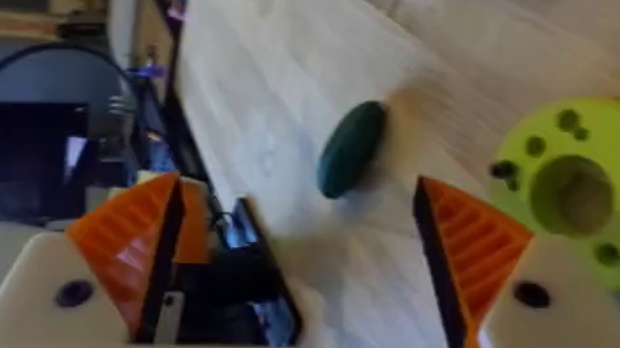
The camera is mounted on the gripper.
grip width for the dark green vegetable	0.037 m
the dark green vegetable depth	0.354 m
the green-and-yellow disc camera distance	0.220 m
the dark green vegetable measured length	0.087 m
